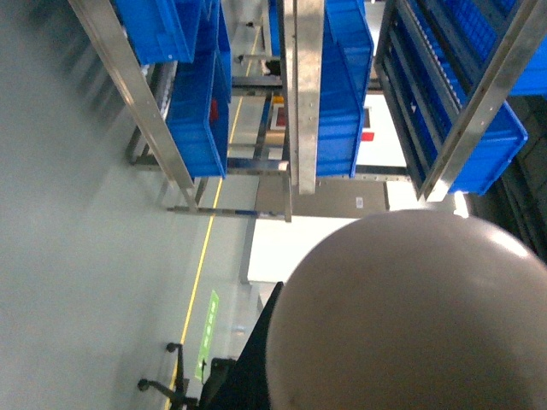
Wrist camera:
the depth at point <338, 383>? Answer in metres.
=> 0.088
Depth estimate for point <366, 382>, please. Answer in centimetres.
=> 8.6
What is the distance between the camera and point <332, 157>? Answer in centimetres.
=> 130.8
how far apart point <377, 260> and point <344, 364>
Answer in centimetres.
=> 3.0
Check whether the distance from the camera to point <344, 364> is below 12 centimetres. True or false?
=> True.
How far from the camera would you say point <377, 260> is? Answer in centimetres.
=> 10.1
